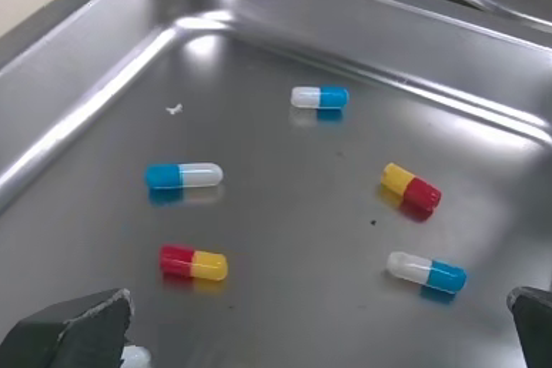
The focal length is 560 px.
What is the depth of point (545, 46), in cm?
19.5
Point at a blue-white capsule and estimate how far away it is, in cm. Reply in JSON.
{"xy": [305, 97], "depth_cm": 19.6}
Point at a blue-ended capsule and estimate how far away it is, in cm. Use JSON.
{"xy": [188, 176], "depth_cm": 16.9}
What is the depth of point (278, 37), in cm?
22.0
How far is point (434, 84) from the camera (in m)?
0.209
